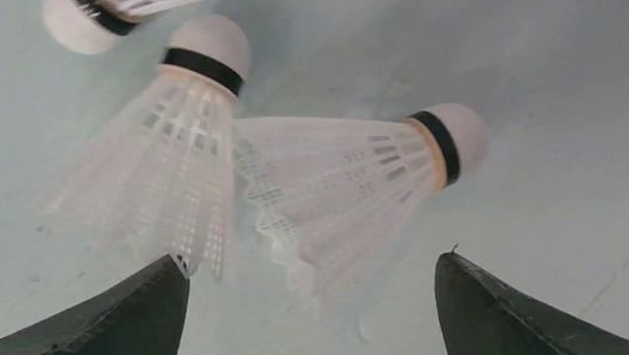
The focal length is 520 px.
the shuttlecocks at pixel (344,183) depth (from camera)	15.4 cm
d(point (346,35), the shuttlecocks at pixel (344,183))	5.6 cm
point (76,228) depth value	18.6 cm
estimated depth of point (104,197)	17.8 cm
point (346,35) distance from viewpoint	18.0 cm
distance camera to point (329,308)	19.3 cm
